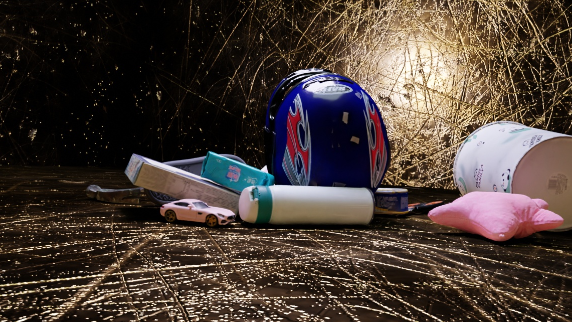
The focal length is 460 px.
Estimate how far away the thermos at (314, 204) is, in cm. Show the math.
Opposite edges: (238, 204), (373, 204)
Real span across the view ≈ 22.6 cm
Span in pixels = 373 - 238 = 135 px
Depth = focal length × real span / span in pixels = 460 × 22.6 / 135 = 77.0 cm
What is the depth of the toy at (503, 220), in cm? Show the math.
Opposite edges: (429, 211), (563, 222)
Real span across the view ≈ 21.8 cm
Span in pixels = √((563 - 429)² + (222 - 211)²) = 134 px
Depth = focal length × real span / span in pixels = 460 × 21.8 / 134 = 74.8 cm
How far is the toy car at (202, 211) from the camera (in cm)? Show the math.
Opposite edges: (160, 208), (235, 216)
Real span across the view ≈ 11.9 cm
Span in pixels = √((235 - 160)² + (216 - 208)²) = 75 px
Depth = focal length × real span / span in pixels = 460 × 11.9 / 75 = 73.0 cm
